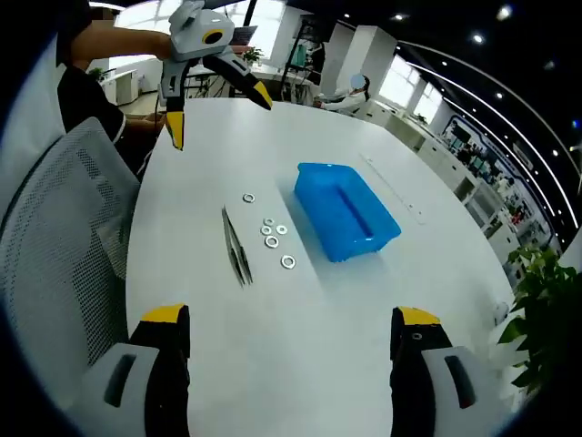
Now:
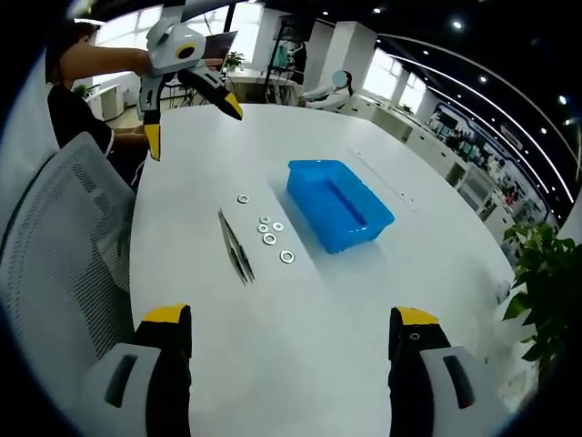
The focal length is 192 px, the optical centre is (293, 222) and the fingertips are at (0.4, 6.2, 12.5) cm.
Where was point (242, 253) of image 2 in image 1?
[242, 254]
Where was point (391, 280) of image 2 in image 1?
[392, 293]
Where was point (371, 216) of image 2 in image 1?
[377, 226]
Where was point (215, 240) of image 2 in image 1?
[216, 239]
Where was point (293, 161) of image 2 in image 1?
[303, 163]
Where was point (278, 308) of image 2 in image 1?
[275, 313]
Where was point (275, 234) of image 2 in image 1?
[277, 237]
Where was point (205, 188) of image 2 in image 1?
[211, 184]
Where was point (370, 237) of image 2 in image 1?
[375, 248]
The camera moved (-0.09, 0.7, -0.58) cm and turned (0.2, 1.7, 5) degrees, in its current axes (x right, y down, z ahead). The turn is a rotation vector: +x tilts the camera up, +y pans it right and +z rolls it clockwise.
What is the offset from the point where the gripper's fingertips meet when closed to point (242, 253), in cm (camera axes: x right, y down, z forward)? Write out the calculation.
In image 1: (242, 254)
Lens distortion: small
With the camera's turn undone = (242, 254) rotated by (-0.2, -1.7, -5) degrees = (239, 260)
Disparity in y = 260 - 253 = 7 px, too small to triangulate
Depth ≈ 23.4 cm
Right of the camera ≈ -6.4 cm
Down from the camera ≈ 3.9 cm
Offset = (right, down, depth) - fingertips = (-6.4, 3.9, 23.4) - (0.4, 6.2, 12.5) = (-6.8, -2.3, 10.9) cm
Between the fingers? no
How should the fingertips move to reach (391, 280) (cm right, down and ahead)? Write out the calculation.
In image 1: (392, 293)
Lens distortion: too large to triangulate
Depth ≈ 25.8 cm
Right of the camera ≈ 15.1 cm
Down from the camera ≈ 9.0 cm
Offset = (right, down, depth) - fingertips = (15.1, 9.0, 25.8) - (0.4, 6.2, 12.5) = (14.7, 2.8, 13.3) cm
Between the fingers? no
